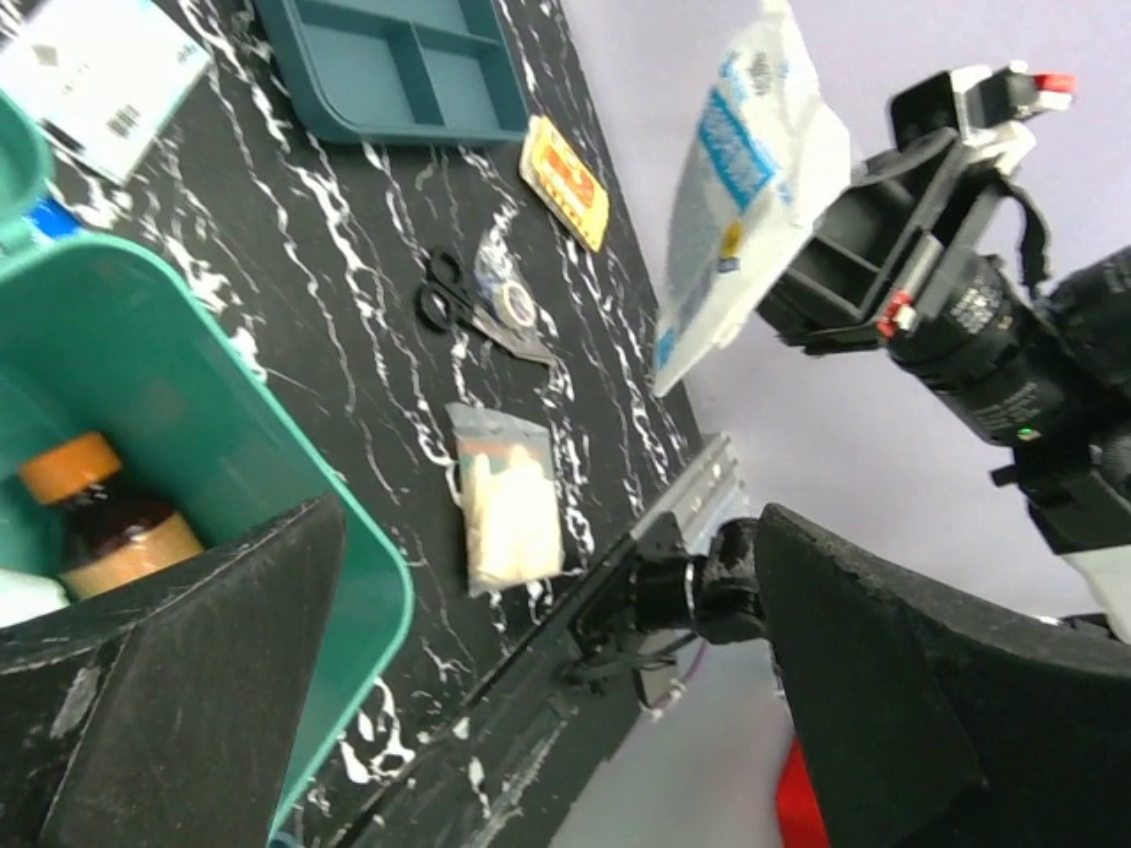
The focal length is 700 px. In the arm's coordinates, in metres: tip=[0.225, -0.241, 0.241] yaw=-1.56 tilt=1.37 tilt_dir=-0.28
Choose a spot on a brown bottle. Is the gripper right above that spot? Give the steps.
Brown bottle: at (128, 534)
Where the gripper would land: (92, 586)
Error right in the image ≈ -0.009 m, after correcting for the viewing angle (in raw pixels, the point is right of the landing spot)
Error up in the image ≈ 0.014 m
Image right, in the arm's axes = (cos(yaw), sin(yaw)) = (cos(-1.56), sin(-1.56)) = (0.011, -1.000)
Image up, in the arm's axes = (-sin(yaw), cos(yaw)) = (1.000, 0.011)
Move = error right × image right + error up × image up = -0.009 × (0.011, -1.000) + 0.014 × (1.000, 0.011) = (0.014, 0.009) m
New position = tip + move = (0.225, -0.241) + (0.014, 0.009) = (0.239, -0.232) m
Distance to move = √(0.014² + 0.009²) = 0.017 m
Lined up (within 0.02 m)? 0.017 < 0.02, so yes
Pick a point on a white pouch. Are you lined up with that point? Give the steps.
White pouch: at (767, 166)
Where the gripper would land: (92, 586)
Error right in the image ≈ 0.051 m
Error up in the image ≈ 0.107 m
Image right, in the arm's axes = (cos(yaw), sin(yaw)) = (cos(-1.56), sin(-1.56)) = (0.011, -1.000)
Image up, in the arm's axes = (-sin(yaw), cos(yaw)) = (1.000, 0.011)
Move = error right × image right + error up × image up = 0.051 × (0.011, -1.000) + 0.107 × (1.000, 0.011) = (0.108, -0.050) m
New position = tip + move = (0.225, -0.241) + (0.108, -0.050) = (0.333, -0.291) m
Distance to move = √(0.108² + (-0.050)²) = 0.119 m
Lined up (within 0.02 m)? 0.119 ≥ 0.02, so no
